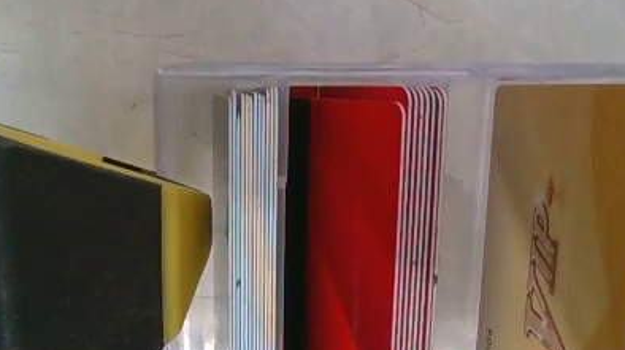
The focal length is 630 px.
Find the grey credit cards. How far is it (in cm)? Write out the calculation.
Position in the image: (254, 274)
Edges: (229, 290), (278, 289)
Size in pixels = √((278 - 229)² + (290 - 289)²) = 49 px
Actual size ≈ 1.1 cm
Distance = focal length × actual size / size in pixels = 630 × 1.1 / 49 = 14.1 cm
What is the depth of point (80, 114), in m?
0.205
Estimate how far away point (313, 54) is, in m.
0.181
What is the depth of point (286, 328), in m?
0.148
